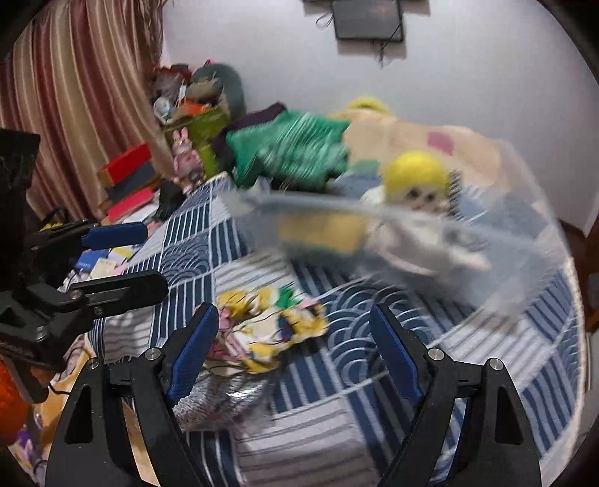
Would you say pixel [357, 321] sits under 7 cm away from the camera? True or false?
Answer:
false
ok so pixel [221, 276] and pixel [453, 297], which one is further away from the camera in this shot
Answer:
Pixel [221, 276] is deeper.
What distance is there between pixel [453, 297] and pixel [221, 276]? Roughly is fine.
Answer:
Roughly 19 cm in a straight line.
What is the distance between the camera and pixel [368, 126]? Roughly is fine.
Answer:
Around 61 cm.
